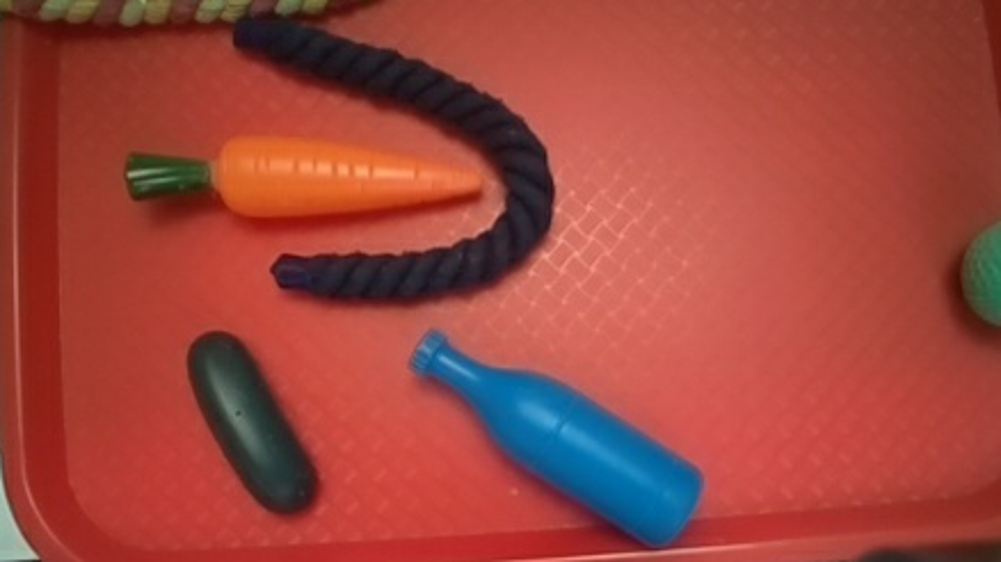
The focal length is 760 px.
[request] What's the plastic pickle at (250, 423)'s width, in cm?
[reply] Approx. 2.5 cm
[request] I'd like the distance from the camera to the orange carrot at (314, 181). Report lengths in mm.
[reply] Approx. 268 mm
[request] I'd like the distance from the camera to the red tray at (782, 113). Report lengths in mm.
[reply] Approx. 292 mm
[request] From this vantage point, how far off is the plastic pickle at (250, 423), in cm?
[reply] Approx. 26.7 cm
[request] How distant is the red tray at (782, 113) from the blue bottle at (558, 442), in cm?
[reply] Approx. 15.7 cm
